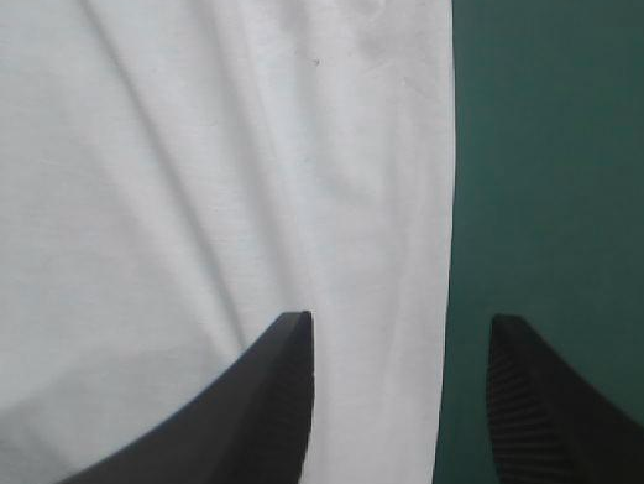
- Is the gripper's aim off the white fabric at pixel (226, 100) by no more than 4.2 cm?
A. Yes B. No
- B.
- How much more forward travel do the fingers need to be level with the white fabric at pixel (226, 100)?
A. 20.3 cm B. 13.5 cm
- A.
